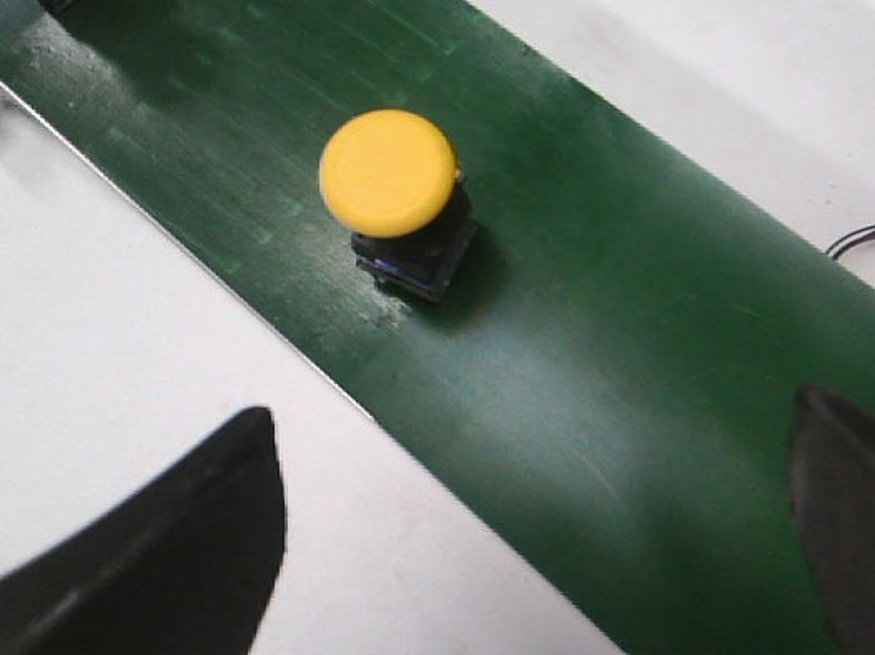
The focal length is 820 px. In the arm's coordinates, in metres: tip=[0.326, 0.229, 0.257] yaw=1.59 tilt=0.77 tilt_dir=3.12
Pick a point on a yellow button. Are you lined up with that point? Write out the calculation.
Yellow button: pixel (390, 165)
Spot straight below the gripper: (532, 538)
Offset right in the image ≈ -0.039 m
Offset up in the image ≈ 0.093 m
Image right, in the arm's axes = (cos(yaw), sin(yaw)) = (cos(1.59), sin(1.59)) = (-0.019, 1.000)
Image up, in the arm's axes = (-sin(yaw), cos(yaw)) = (-1.000, -0.019)
Move = offset right × image right + offset up × image up = -0.039 × (-0.019, 1.000) + 0.093 × (-1.000, -0.019) = (-0.092, -0.041) m
New position = tip + move = (0.326, 0.229) + (-0.092, -0.041) = (0.234, 0.188) m
Length of the move = √((-0.092)² + (-0.041)²) = 0.101 m
Lined up (within 0.02 m)? 0.101 ≥ 0.02, so no
